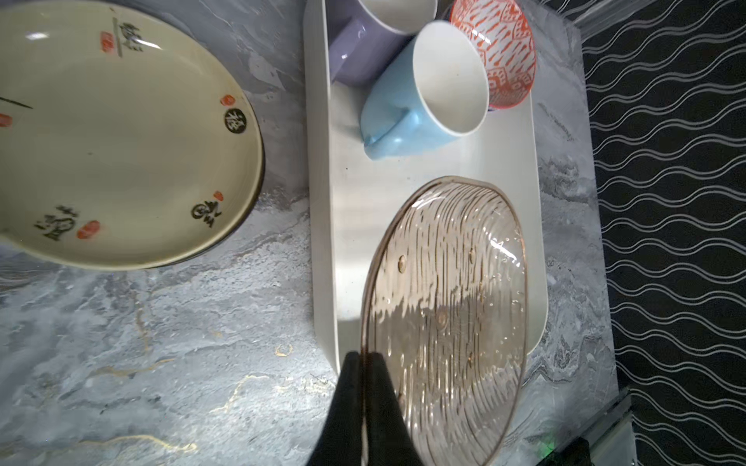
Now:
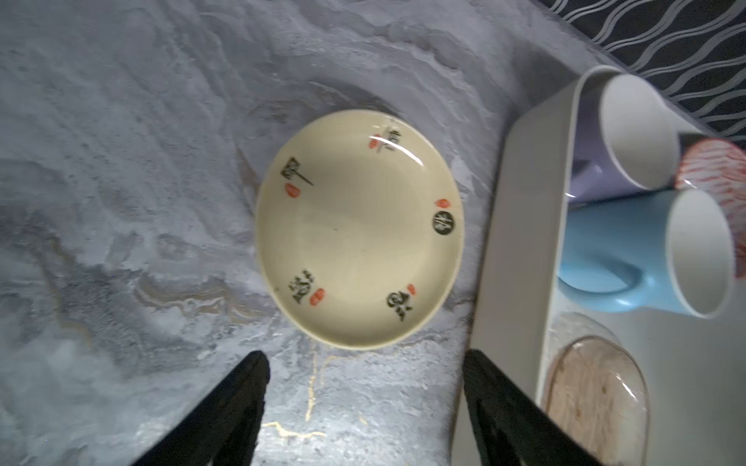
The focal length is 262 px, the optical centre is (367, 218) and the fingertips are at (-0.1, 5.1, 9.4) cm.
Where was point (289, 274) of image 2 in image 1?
[30, 214]
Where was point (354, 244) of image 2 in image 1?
[124, 165]
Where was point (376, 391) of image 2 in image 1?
[223, 303]
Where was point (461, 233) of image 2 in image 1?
[255, 126]
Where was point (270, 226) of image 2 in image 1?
out of view
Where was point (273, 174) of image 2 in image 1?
out of view
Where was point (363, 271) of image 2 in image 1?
[148, 191]
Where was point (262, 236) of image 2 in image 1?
out of view
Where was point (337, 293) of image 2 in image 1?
[118, 220]
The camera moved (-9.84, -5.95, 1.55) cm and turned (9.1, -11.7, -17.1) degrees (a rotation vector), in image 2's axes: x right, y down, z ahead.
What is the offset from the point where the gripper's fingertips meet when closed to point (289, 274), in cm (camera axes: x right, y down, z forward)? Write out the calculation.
In image 1: (30, 214)
Lens distortion: small
Without the rotation = (30, 214) rotated by (-9.1, 11.7, 17.1) degrees = (153, 180)
Shift in x = 153 - 289 = -136 px
Pixels from centre = 153 - 367 = -214 px
Depth = (focal length · move right - pixels from centre · move ahead) / shift = (262 · (-9.84) - (-214) · 1.55) / (-136) = (-2578.08 - (-331.7)) / (-136) = -2246.38 / (-136) = 16.5 cm
Right of the camera ≈ -4.9 cm
Down from the camera ≈ 3.3 cm
Offset = (right, down, depth) - fingertips = (-4.9, 3.3, 16.5) - (-0.1, 5.1, 9.4) = (-4.8, -1.8, 7.1) cm
Between the fingers? no
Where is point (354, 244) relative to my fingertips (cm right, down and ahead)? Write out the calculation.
In image 1: (124, 165)
Lens distortion: small
Without the rotation = (124, 165) rotated by (-9.1, 11.7, 17.1) degrees = (229, 161)
Shift in x = 229 - 354 = -125 px
Pixels from centre = 229 - 367 = -138 px
Depth = (focal length · move right - pixels from centre · move ahead) / shift = (262 · (-9.84) - (-138) · 1.55) / (-125) = (-2578.08 - (-213.9)) / (-125) = -2364.18 / (-125) = 18.9 cm
Right of the camera ≈ -0.9 cm
Down from the camera ≈ 1.7 cm
Offset = (right, down, depth) - fingertips = (-0.9, 1.7, 18.9) - (-0.1, 5.1, 9.4) = (-0.8, -3.4, 9.5) cm
Between the fingers? no
